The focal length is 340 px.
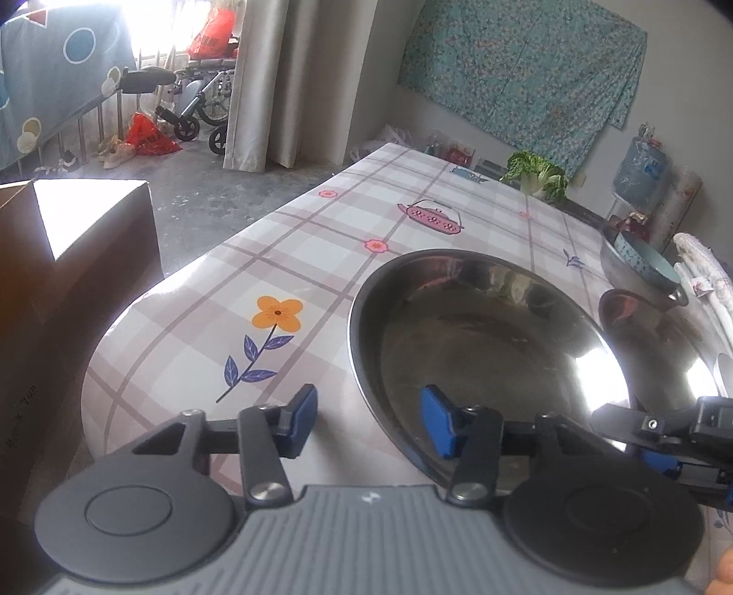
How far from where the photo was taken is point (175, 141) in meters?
1.658

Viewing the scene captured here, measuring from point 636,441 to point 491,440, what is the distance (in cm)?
10.7

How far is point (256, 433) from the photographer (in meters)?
0.082

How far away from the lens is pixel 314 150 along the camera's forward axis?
169.5cm

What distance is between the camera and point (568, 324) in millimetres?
208

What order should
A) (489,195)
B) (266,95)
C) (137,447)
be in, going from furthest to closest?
(266,95), (489,195), (137,447)

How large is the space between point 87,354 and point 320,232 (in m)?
0.442

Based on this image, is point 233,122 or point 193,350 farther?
point 233,122

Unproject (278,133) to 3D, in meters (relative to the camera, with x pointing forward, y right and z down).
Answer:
(1.437, -0.434, -0.845)

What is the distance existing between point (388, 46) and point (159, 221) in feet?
4.819

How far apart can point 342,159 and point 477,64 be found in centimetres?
102.8

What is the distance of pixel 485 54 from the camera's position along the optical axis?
1.508 m

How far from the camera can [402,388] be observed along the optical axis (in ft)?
0.578

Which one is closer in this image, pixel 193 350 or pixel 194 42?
pixel 193 350

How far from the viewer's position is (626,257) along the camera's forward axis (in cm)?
34.1

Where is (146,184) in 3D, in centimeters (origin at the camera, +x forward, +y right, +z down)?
(47.7, -39.2, -22.1)

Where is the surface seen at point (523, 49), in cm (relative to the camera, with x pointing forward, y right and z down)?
(140.7, 90.3, -152.9)

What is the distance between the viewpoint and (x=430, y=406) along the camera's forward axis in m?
0.121

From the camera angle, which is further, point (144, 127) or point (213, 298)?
point (144, 127)

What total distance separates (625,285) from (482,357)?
0.286 m

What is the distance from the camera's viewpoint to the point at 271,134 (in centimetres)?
144.9

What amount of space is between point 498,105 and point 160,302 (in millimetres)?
2136

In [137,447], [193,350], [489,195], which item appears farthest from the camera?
[489,195]
